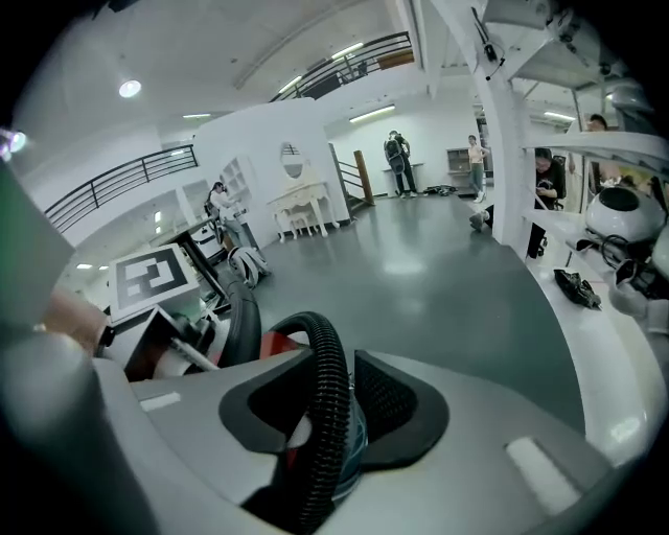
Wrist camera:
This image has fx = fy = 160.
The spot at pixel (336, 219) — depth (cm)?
259.1cm
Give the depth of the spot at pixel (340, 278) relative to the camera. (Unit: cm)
122.3cm
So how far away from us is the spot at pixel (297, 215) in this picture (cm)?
247.8cm
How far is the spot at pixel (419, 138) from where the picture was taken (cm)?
302.7cm
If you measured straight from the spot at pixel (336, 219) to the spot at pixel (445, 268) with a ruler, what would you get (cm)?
200.3cm
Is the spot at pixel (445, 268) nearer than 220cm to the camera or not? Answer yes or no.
yes
